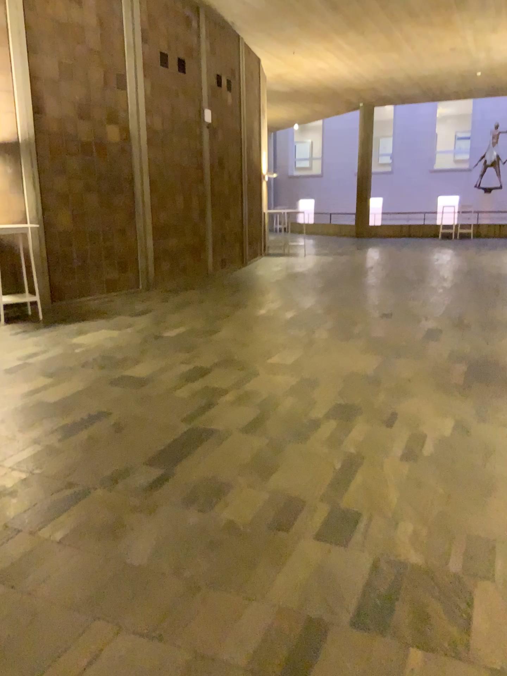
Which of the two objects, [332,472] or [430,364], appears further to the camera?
[430,364]

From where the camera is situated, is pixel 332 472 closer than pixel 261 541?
No

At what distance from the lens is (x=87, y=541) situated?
96.9 inches

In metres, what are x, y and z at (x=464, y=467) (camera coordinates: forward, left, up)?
(3.08, -1.17, -0.75)

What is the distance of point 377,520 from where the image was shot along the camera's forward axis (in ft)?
8.50

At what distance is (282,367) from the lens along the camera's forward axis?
492 centimetres

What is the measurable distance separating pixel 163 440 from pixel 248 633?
1683mm

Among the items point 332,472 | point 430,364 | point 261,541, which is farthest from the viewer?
point 430,364

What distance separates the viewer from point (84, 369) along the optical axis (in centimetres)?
492

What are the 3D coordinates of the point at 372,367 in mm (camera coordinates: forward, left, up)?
(4883, -1042, -317)

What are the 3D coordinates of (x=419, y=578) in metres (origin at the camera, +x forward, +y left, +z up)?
(2.18, -0.65, -0.96)

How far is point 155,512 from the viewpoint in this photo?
106 inches

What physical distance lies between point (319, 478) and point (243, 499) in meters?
0.45

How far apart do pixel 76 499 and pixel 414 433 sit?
2046mm

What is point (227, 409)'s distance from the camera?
399cm

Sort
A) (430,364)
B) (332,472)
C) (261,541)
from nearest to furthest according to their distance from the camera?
(261,541), (332,472), (430,364)

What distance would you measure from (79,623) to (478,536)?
167 centimetres

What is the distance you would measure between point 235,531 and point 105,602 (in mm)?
656

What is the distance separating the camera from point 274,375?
4715 mm

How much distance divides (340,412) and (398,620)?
6.57 ft

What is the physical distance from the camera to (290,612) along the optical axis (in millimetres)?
2010

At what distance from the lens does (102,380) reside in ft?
15.2
